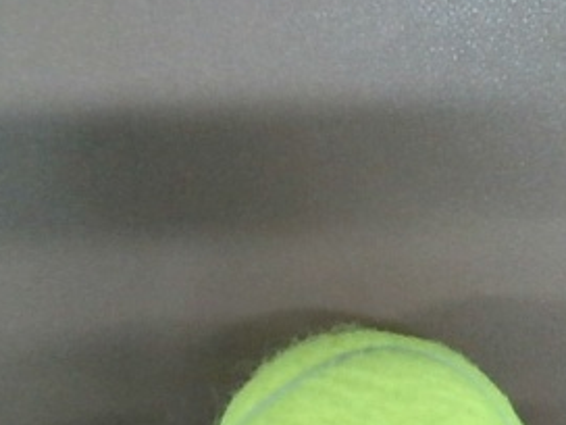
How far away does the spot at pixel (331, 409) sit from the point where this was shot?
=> 136mm.
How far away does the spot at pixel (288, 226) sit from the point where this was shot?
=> 187mm.
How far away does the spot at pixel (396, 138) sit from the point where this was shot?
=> 180mm.
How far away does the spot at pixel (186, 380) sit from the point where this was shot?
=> 196mm.
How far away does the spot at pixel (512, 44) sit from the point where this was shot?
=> 174mm.
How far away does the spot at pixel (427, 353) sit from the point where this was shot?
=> 149mm.
